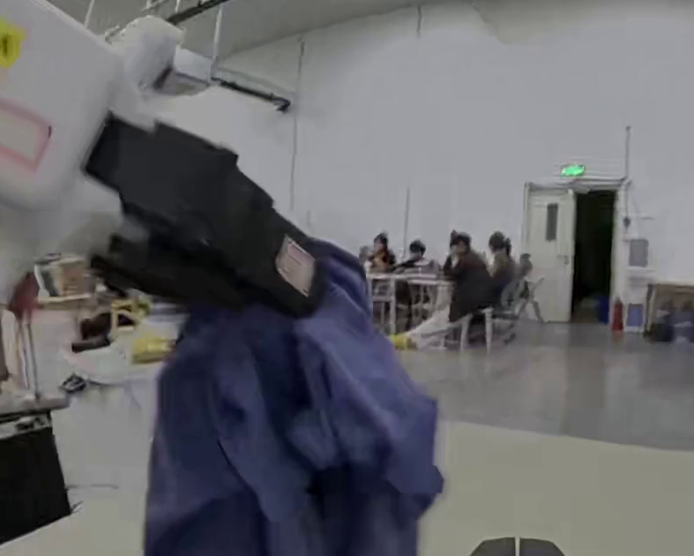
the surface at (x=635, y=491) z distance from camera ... 112 cm
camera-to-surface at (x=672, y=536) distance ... 82 cm
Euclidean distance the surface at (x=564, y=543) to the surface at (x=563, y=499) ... 28 cm
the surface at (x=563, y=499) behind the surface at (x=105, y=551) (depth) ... 22 cm
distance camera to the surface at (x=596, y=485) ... 119 cm
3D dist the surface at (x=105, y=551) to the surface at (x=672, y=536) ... 123 cm
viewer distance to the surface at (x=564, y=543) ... 88 cm
